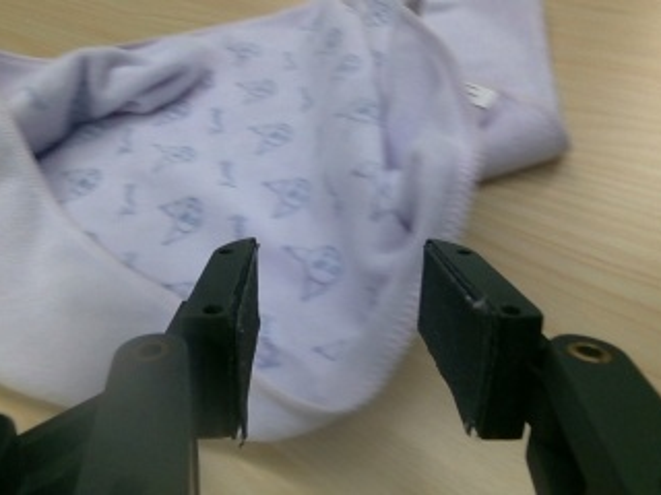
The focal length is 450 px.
Prompt: Let me know the depth of the spot at 536,390. In inches, please. Tell me briefly.
Response: The spot at 536,390 has a depth from the camera of 2.8 inches.

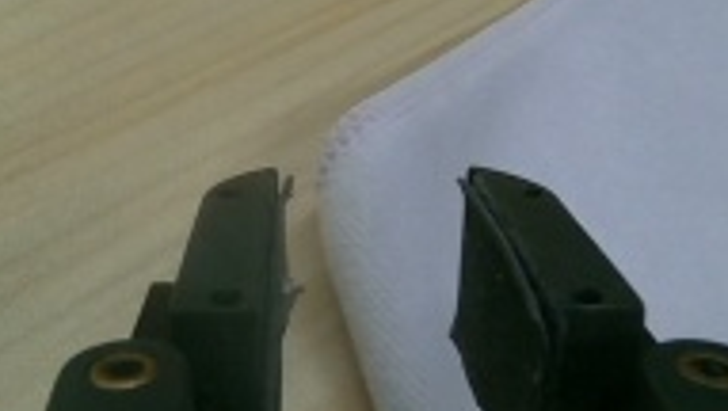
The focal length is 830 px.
Prompt: Let me know the depth of the spot at 264,344. In inches, please. Tell me briefly.
Response: The spot at 264,344 has a depth from the camera of 3.0 inches.

